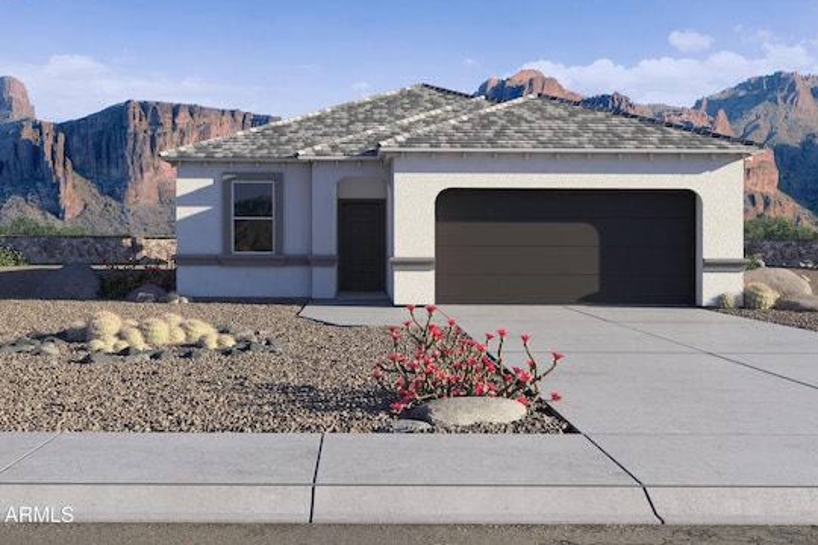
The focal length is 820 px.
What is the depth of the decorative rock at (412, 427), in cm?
632.4
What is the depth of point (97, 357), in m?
9.492
